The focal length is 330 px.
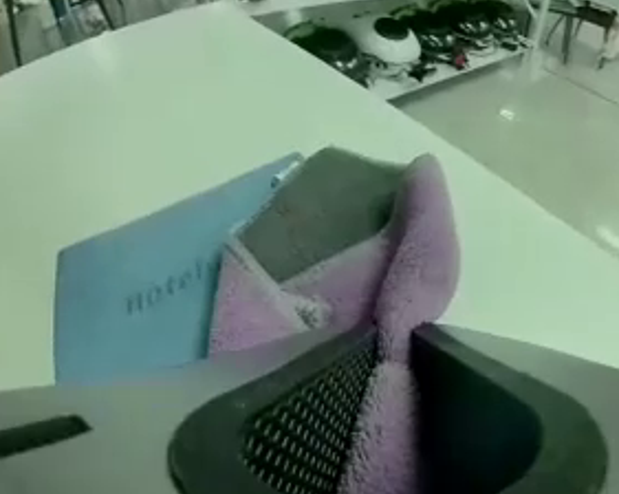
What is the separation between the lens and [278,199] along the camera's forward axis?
0.510ft

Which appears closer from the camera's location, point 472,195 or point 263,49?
point 472,195

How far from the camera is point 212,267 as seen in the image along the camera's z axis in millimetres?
157

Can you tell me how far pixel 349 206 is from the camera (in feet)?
0.479

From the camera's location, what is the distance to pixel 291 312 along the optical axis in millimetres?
136

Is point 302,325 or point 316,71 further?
point 316,71

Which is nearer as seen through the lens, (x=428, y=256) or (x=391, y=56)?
(x=428, y=256)

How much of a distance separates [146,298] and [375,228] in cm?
10.7

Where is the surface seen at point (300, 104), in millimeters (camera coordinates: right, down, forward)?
(-11, -113, 256)

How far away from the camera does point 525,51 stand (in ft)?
5.568

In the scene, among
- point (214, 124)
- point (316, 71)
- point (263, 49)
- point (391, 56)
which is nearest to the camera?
point (214, 124)

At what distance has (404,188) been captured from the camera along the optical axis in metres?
0.131

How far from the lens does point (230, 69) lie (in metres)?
0.316

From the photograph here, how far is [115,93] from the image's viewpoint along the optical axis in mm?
317

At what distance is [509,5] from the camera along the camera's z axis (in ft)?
4.964

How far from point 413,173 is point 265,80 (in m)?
0.220

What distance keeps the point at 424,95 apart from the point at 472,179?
66.52 inches

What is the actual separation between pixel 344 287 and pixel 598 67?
9.506ft

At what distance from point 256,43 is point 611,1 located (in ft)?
8.587

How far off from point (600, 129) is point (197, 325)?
2059 mm

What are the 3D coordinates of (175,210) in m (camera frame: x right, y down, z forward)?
(-0.072, -0.017, 0.179)

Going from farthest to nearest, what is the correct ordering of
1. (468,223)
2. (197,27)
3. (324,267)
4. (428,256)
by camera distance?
1. (197,27)
2. (468,223)
3. (324,267)
4. (428,256)

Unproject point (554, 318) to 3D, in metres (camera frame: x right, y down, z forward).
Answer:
(0.107, 0.039, 0.128)
